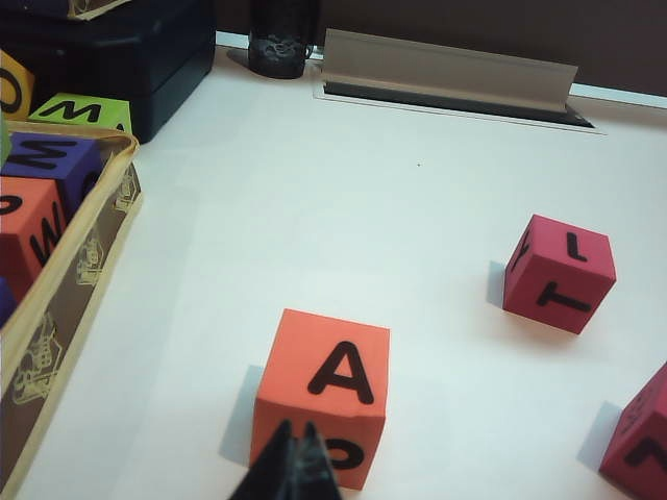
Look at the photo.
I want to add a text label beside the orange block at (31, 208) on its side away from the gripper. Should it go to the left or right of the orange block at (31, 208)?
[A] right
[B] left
B
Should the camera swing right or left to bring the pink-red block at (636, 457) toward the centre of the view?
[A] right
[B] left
A
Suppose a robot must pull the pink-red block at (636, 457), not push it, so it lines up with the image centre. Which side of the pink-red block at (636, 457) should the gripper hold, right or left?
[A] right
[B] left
B
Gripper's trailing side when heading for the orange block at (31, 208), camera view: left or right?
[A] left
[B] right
B
